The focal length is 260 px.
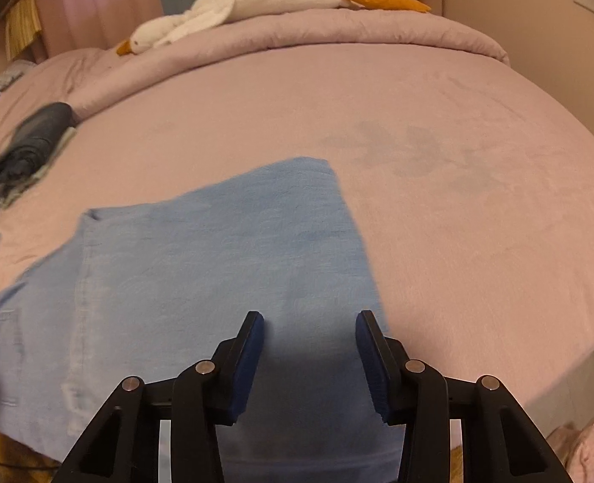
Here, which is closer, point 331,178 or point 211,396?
point 211,396

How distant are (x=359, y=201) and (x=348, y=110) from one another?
0.144 m

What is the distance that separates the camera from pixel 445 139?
22.3 cm

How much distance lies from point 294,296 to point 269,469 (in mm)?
94

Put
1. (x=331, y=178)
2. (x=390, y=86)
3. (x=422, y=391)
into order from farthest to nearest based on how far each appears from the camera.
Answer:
(x=390, y=86) → (x=331, y=178) → (x=422, y=391)

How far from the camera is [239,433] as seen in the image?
0.099 metres

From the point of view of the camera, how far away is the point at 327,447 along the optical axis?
3.63 inches

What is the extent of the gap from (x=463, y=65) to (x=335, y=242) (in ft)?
1.739

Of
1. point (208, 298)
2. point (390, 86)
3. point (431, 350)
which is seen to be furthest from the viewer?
point (390, 86)

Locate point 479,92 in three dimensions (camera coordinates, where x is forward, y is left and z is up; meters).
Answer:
(0.295, -0.286, 0.243)

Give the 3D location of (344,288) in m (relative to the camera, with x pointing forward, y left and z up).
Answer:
(0.142, -0.026, -0.026)

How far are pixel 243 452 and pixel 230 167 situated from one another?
0.707 ft

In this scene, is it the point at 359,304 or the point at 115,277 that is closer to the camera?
the point at 359,304

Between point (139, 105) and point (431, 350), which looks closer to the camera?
point (431, 350)

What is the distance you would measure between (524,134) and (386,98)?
0.653ft

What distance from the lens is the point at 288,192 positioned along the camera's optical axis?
18.7 cm

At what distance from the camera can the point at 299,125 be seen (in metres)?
0.256

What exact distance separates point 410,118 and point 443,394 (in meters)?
0.277

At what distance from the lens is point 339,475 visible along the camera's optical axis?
8.4 centimetres

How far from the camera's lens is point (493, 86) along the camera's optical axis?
31.6 cm

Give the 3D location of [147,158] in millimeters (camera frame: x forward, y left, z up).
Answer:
(266, 179, 99)

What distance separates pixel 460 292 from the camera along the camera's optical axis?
134mm

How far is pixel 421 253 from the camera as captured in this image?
15.3 centimetres
